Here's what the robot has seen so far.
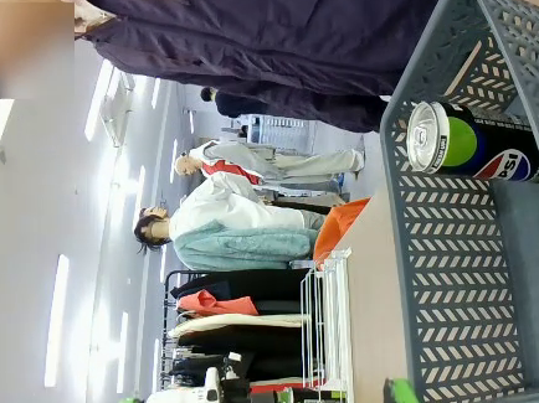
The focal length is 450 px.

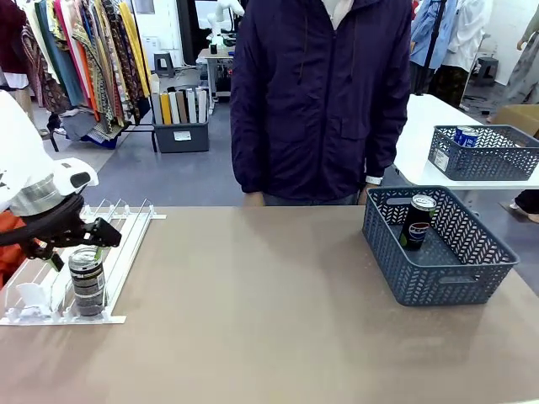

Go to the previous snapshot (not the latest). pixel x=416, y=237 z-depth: 41.1 cm.
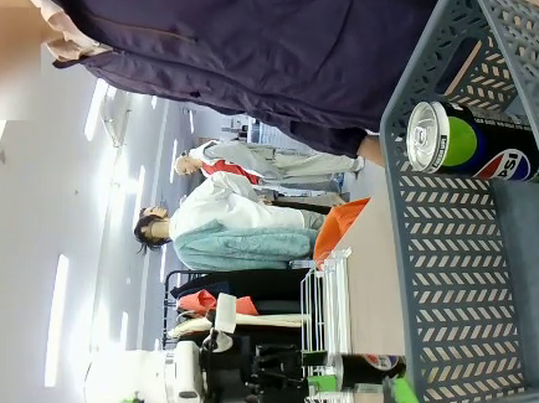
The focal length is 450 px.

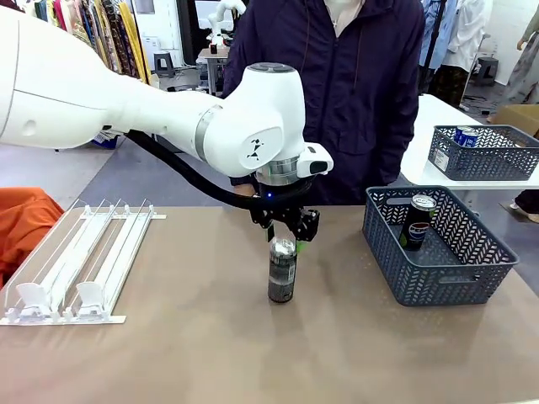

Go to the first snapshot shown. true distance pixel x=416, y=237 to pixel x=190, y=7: 40.8 cm.
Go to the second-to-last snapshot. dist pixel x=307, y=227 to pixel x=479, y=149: 178.2 cm.
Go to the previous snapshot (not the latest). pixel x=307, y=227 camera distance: 210.3 cm.
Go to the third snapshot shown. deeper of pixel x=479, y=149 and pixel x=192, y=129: Pixel x=192, y=129.
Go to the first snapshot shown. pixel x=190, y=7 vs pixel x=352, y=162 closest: Pixel x=190, y=7.
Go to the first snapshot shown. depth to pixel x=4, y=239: 229.4 cm.
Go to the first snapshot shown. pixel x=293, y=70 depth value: 62.7 cm.
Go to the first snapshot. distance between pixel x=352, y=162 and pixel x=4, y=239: 224.7 cm.
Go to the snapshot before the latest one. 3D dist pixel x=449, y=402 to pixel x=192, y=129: 510.4 cm.
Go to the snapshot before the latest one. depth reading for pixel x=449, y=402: 34.5 cm.
